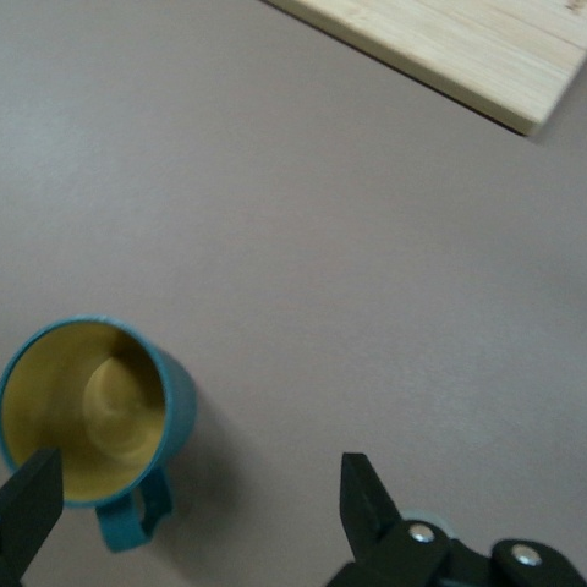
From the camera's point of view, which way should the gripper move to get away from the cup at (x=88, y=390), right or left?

Right.

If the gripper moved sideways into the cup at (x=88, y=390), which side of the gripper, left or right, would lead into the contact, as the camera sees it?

Left.

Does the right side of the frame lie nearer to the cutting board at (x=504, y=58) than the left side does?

Yes.

